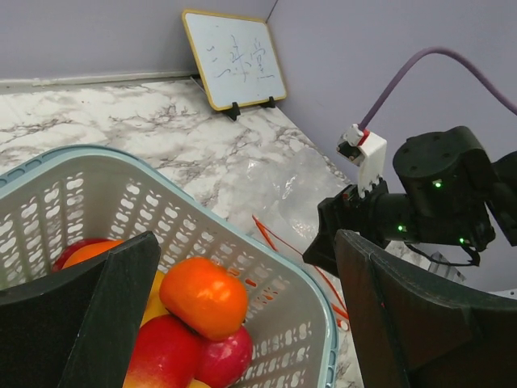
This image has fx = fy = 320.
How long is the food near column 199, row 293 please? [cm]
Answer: I make the food near column 199, row 293 about 8.4cm.
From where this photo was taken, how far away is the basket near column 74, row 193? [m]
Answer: Maybe 0.293m.
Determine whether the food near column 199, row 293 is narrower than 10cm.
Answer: Yes.
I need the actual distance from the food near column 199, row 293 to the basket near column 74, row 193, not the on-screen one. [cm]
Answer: Close to 14.9cm.
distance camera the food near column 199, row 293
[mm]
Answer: It's about 278mm away.
